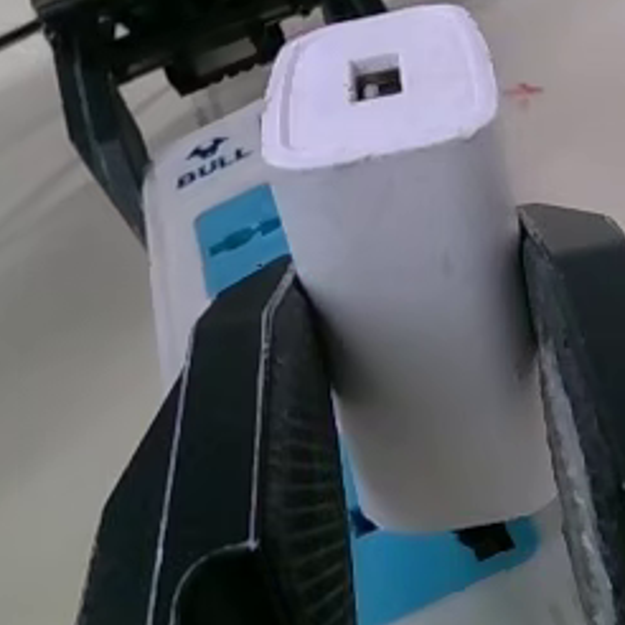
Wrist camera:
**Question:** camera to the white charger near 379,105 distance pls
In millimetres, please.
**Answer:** 91 mm

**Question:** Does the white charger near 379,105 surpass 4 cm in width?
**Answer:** No

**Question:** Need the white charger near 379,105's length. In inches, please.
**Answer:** 2.1 in

